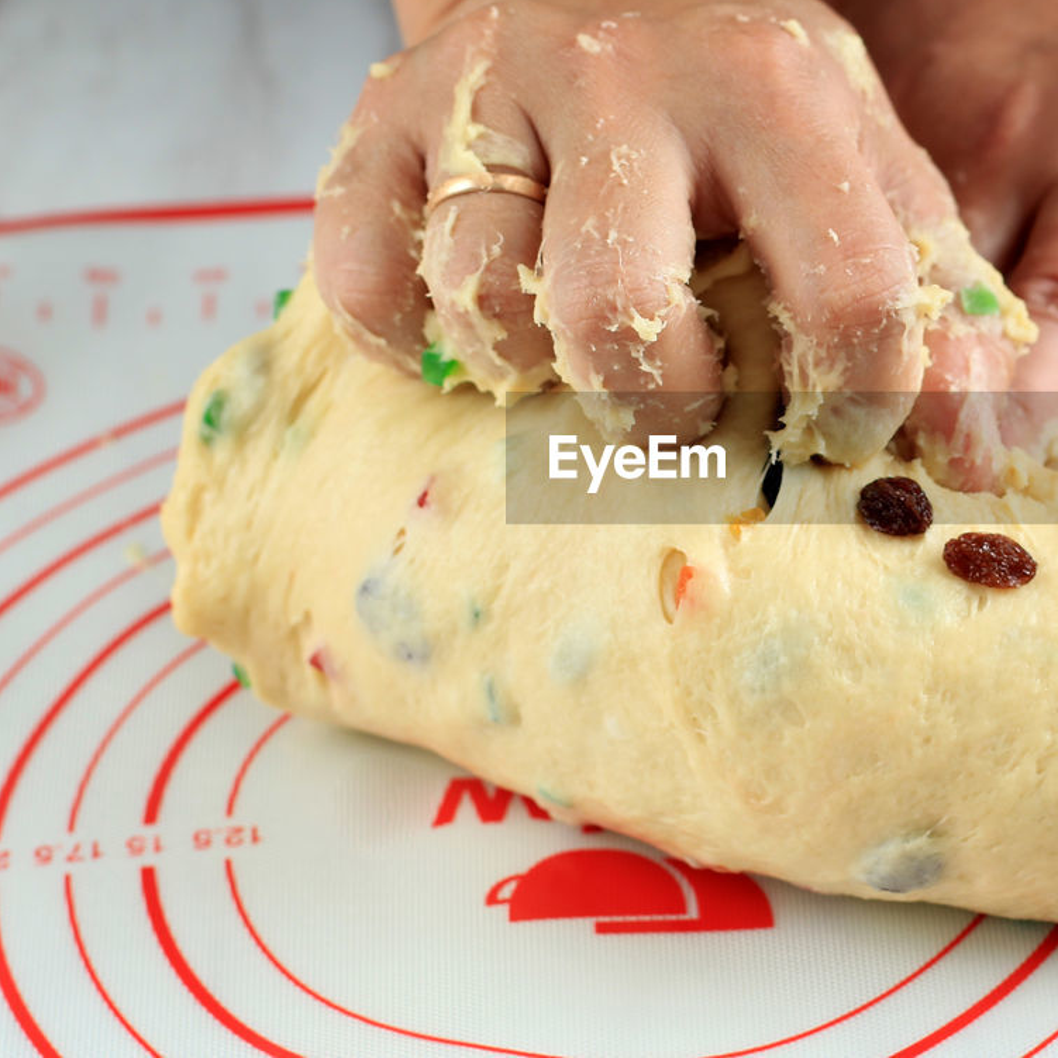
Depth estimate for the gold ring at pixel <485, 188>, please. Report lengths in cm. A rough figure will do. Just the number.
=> 38
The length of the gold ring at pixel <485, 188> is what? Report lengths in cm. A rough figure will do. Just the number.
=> 2
